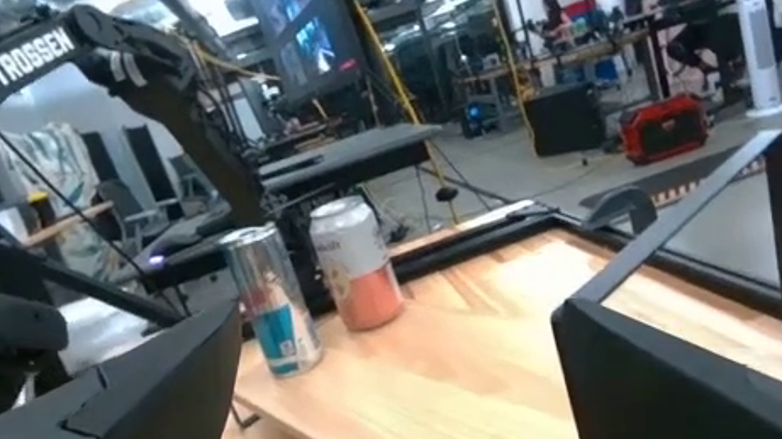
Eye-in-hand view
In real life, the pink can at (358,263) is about 13 cm long.
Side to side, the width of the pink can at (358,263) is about 7 cm.
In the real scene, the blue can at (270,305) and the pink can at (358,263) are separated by 10 cm, point to point.
